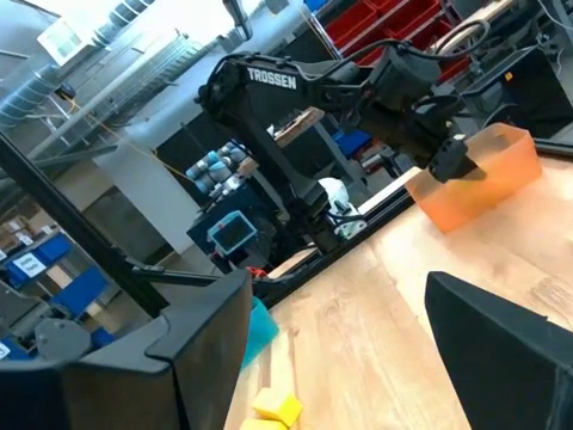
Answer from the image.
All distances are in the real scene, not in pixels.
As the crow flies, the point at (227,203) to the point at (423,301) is 236 cm.
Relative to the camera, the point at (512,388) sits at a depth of 7 cm.
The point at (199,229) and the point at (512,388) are 285 cm apart.
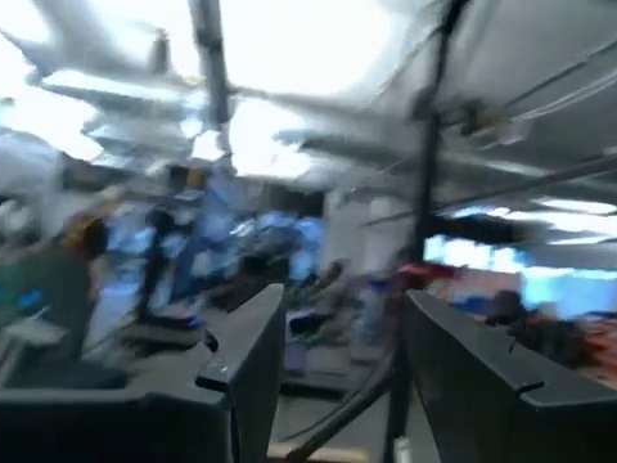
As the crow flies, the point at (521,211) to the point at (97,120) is 431 cm.
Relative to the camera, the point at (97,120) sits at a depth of 387 cm.
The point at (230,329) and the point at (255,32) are 329 cm apart.
